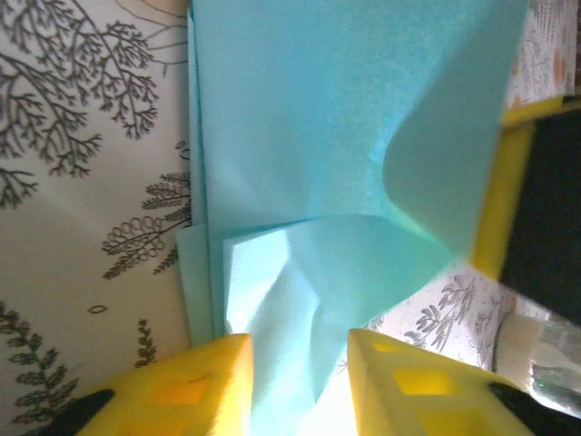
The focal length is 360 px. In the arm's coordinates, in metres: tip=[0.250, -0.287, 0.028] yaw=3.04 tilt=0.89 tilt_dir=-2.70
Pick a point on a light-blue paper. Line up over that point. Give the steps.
Light-blue paper: pixel (323, 100)
Spot straight below the gripper: (268, 336)
Gap right in the picture ≈ 0.014 m
Gap up in the picture ≈ 0.069 m
Picture right, in the arm's axes = (cos(yaw), sin(yaw)) = (cos(3.04), sin(3.04)) = (-0.995, 0.101)
Picture up, in the arm's axes = (-sin(yaw), cos(yaw)) = (-0.101, -0.995)
Move = gap right × picture right + gap up × picture up = 0.014 × (-0.995, 0.101) + 0.069 × (-0.101, -0.995) = (-0.021, -0.067) m
Target = tip + move = (0.250, -0.287) + (-0.021, -0.067) = (0.229, -0.354) m
Length of the move = √((-0.021)² + (-0.067)²) = 0.070 m
Lined up before moving (within 0.02 m)? 0.070 ≥ 0.02, so no
